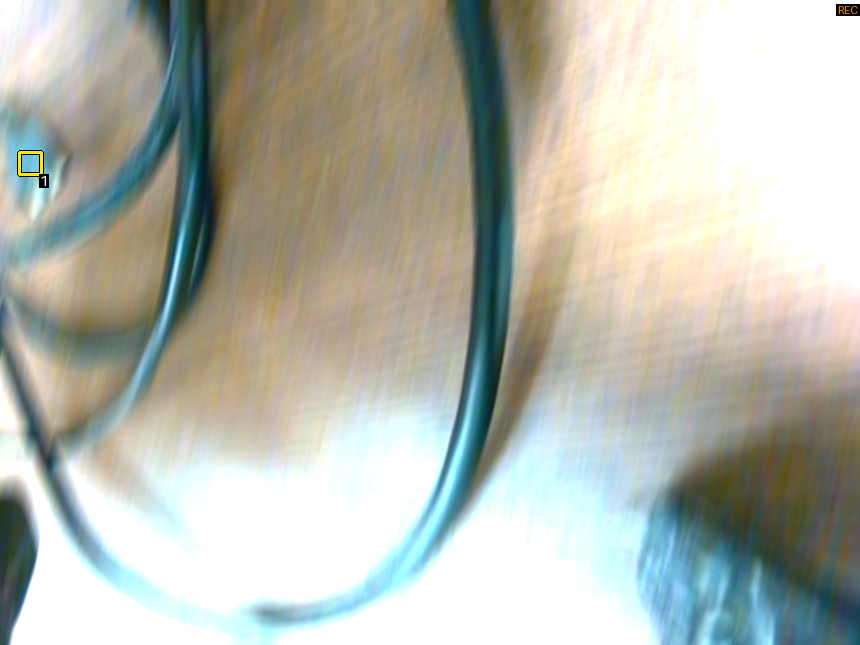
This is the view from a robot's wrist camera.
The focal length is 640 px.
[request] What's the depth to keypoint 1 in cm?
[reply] Keypoint 1 sits about 18.9 centimeters away.
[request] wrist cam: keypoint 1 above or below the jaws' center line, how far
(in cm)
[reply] Go 2.8 centimeters up.
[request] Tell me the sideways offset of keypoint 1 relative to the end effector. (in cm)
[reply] 9.5 centimeters to the left, roughly.
